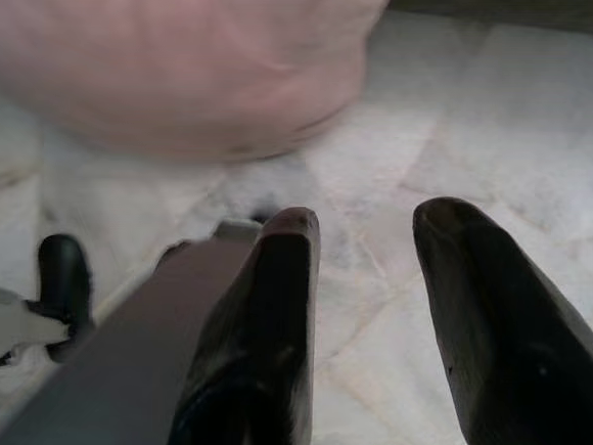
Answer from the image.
From the viewpoint of this photo, the floor near (469, 127) is 0.617 m away.
The surface at (175, 208) appears at a camera distance of 0.650 m.
The Euclidean distance from the surface at (440, 172) to the surface at (90, 296) measures 0.580 m.
distance from the surface at (123, 197) to the floor near (469, 127) is roughly 0.543 m
The distance from the camera to the surface at (244, 175) is 0.621 m.
